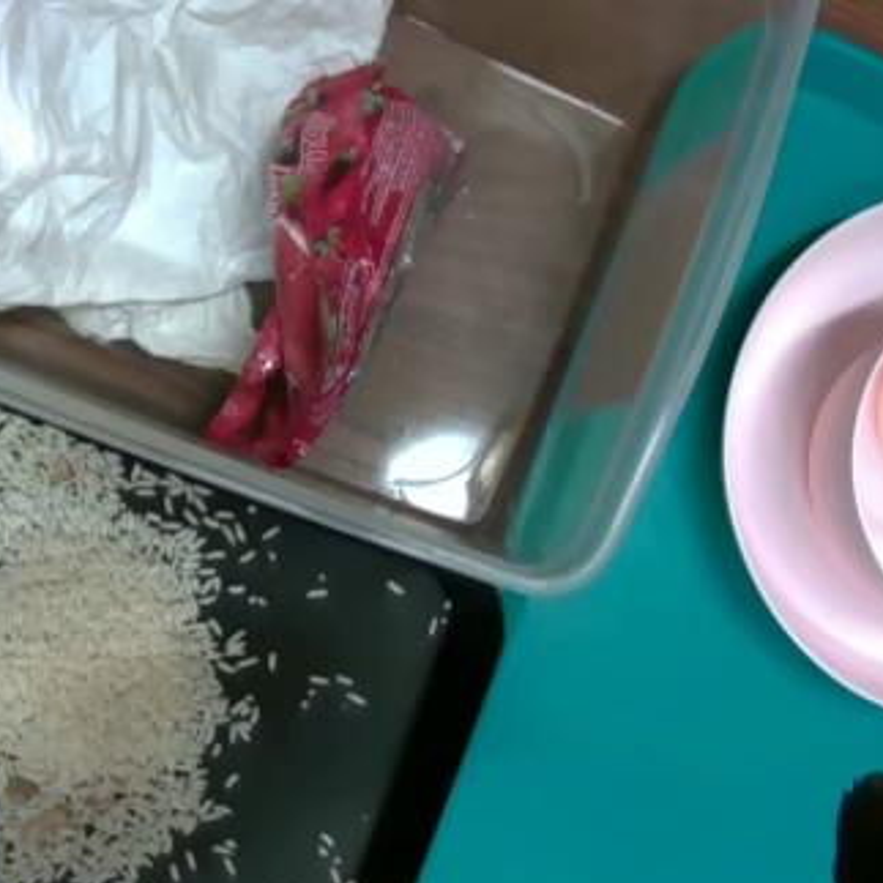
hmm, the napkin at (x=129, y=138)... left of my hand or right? Easy: left.
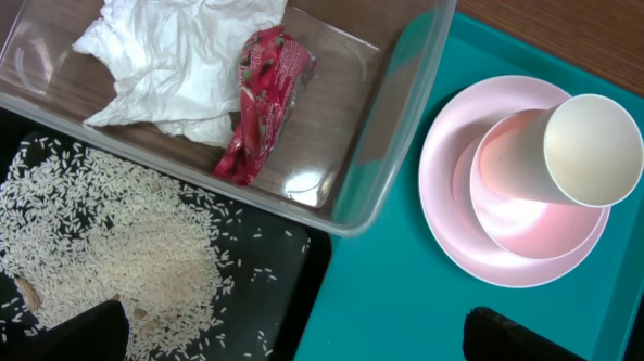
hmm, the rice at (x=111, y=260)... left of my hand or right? Easy: left.
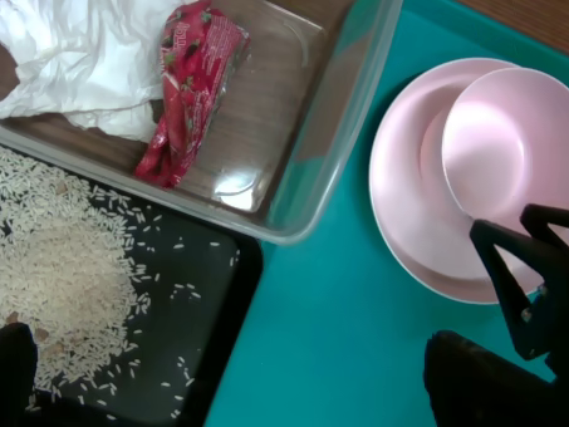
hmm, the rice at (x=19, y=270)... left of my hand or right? Easy: left.
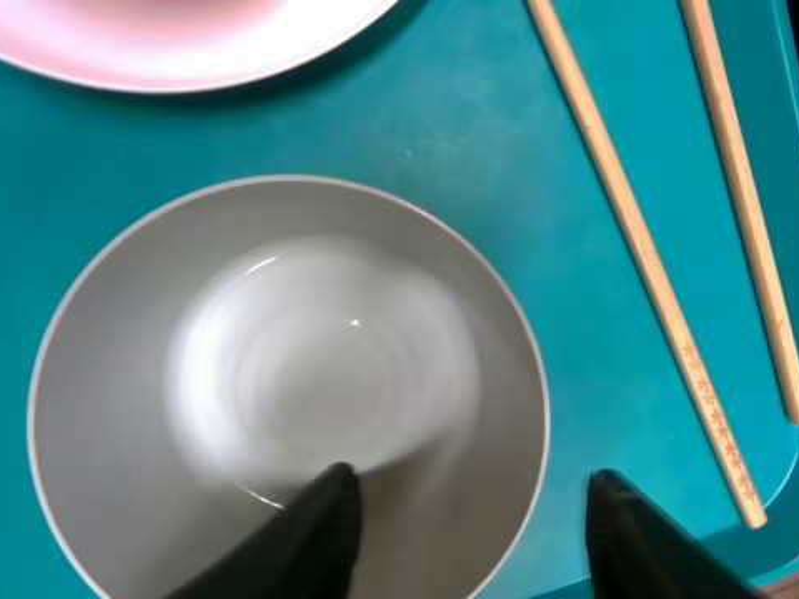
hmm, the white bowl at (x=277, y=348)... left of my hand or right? Easy: left.
